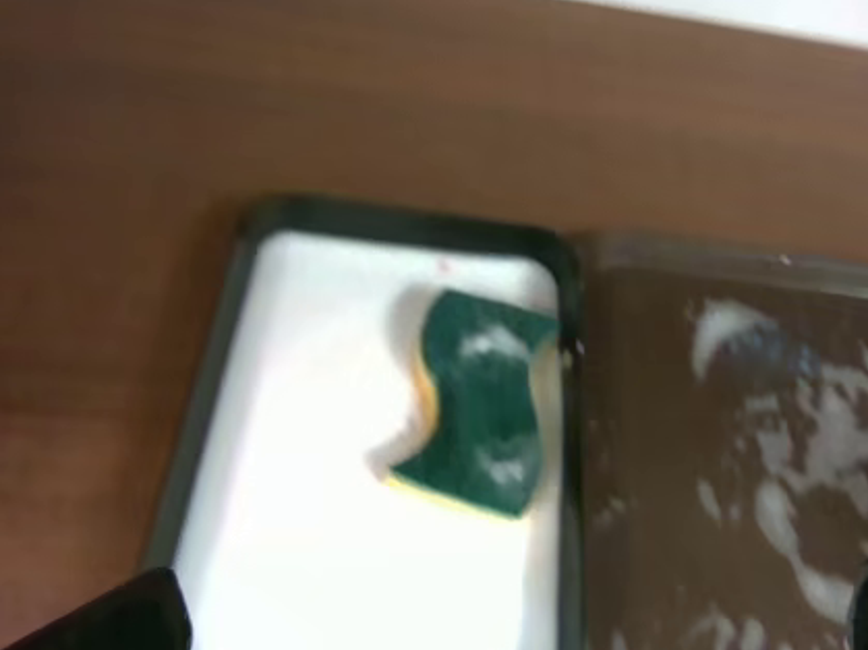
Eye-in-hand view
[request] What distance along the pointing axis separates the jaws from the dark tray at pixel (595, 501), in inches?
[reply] 8.6 in in the pointing direction.
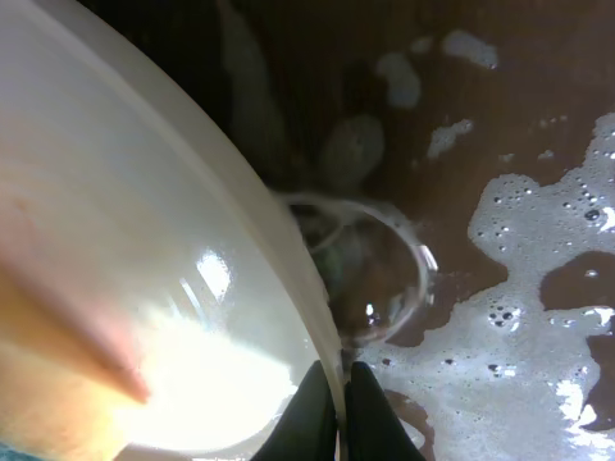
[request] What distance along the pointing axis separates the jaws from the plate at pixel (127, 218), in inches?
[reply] 0.3 in in the pointing direction.
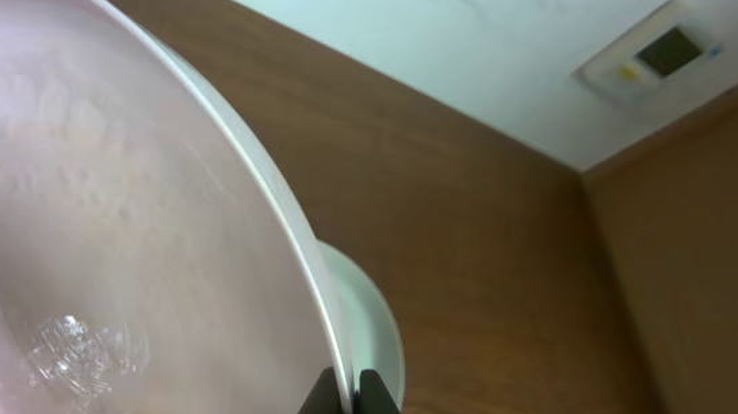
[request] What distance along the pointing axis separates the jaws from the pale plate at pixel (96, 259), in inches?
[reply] 1.5 in in the pointing direction.
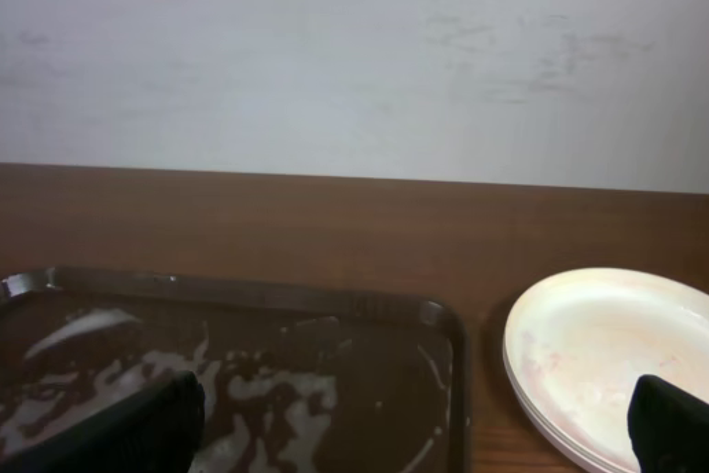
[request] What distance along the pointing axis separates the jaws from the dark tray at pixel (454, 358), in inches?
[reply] 7.6 in in the pointing direction.
